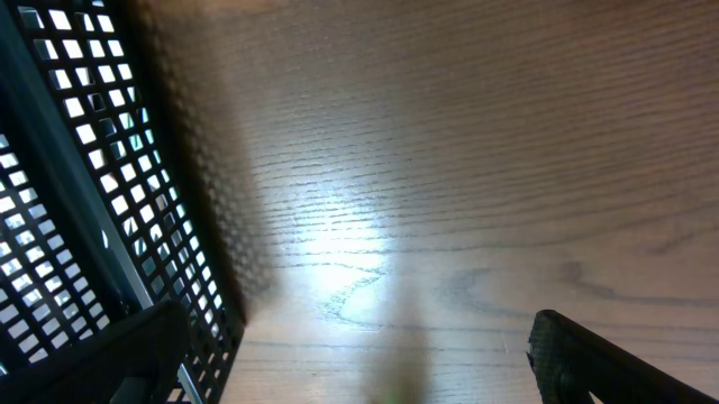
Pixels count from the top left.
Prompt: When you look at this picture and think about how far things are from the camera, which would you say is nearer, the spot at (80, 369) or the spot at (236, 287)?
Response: spot at (80, 369)

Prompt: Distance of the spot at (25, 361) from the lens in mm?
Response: 230

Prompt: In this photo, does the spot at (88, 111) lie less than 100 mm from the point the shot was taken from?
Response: No.

